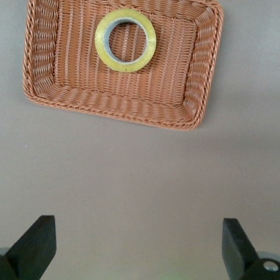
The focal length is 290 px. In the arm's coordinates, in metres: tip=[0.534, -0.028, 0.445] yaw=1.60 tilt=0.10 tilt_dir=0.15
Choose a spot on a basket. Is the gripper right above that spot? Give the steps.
Basket: at (119, 104)
Where the gripper would land: (149, 121)
Gap right in the picture ≈ -0.059 m
Gap up in the picture ≈ 0.030 m
Picture right, in the arm's axes = (cos(yaw), sin(yaw)) = (cos(1.60), sin(1.60)) = (-0.029, 1.000)
Picture up, in the arm's axes = (-sin(yaw), cos(yaw)) = (-1.000, -0.029)
Move = gap right × picture right + gap up × picture up = -0.059 × (-0.029, 1.000) + 0.030 × (-1.000, -0.029) = (-0.028, -0.060) m
Target = tip + move = (0.534, -0.028) + (-0.028, -0.060) = (0.506, -0.088) m
Length of the move = √((-0.028)² + (-0.060)²) = 0.066 m
Lined up (within 0.02 m)? 0.066 ≥ 0.02, so no
